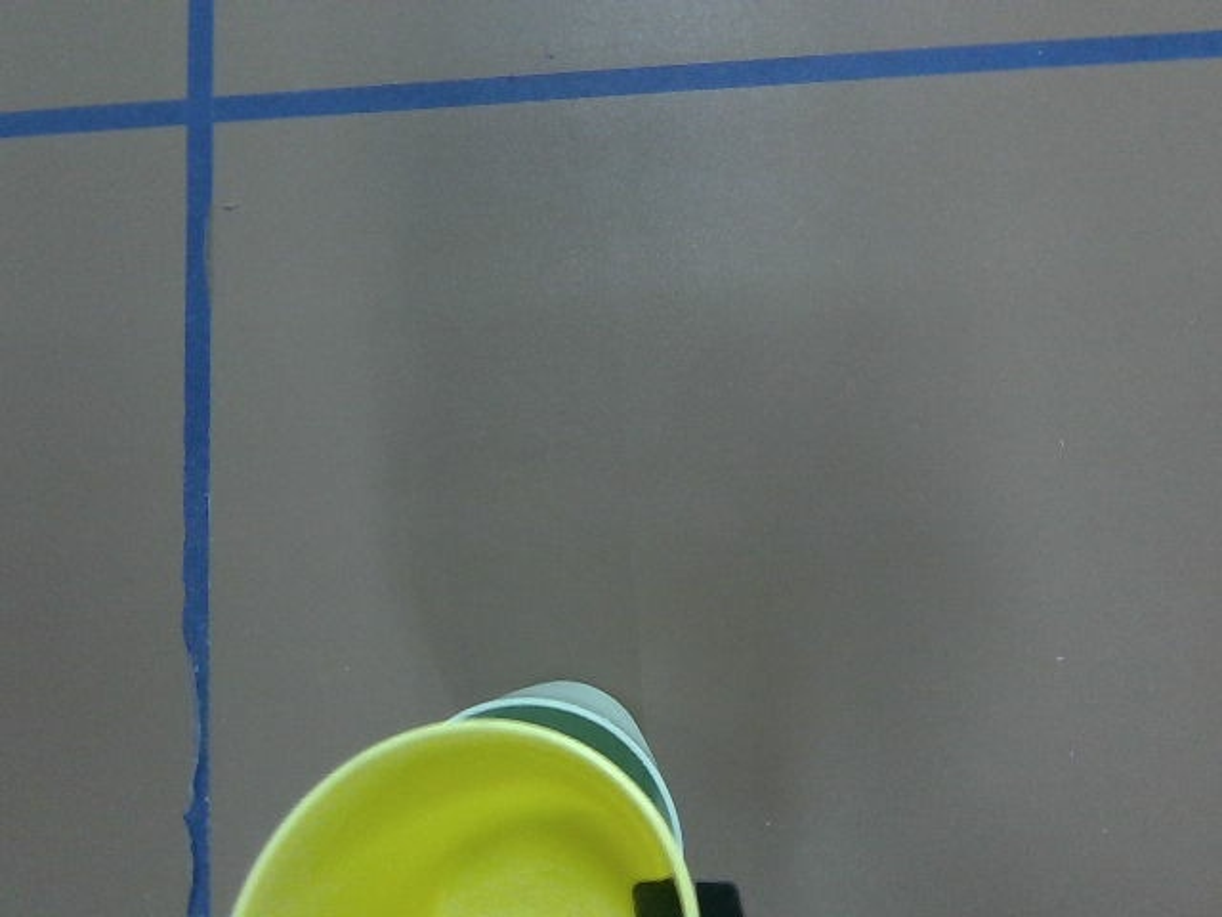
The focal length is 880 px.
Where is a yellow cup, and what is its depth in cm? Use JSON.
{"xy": [461, 816], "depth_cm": 19.7}
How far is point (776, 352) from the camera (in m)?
0.313
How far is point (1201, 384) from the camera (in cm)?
30.5
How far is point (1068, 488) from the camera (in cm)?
30.4
